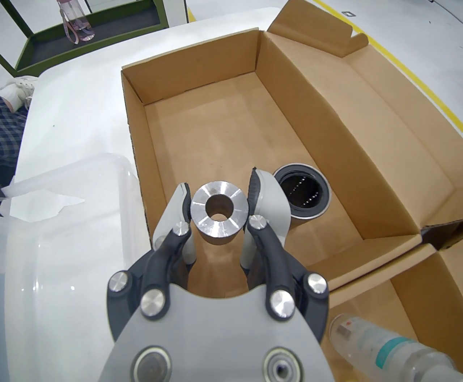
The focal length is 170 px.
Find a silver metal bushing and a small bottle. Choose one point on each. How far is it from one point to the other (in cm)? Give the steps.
Silver metal bushing: at (219, 196), depth ≈ 11.6 cm
Small bottle: at (383, 354), depth ≈ 9.6 cm
Gap in the image plane ≈ 15.0 cm
Depth gap = 11.6 − 9.6 = 2.0 cm
Total distance = √(gap in the image plane² + depth gap²) = √(15.0² + 2.0²) = 15.1 cm
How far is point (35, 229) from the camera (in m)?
0.201
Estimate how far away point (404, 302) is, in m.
0.159
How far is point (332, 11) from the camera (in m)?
1.617
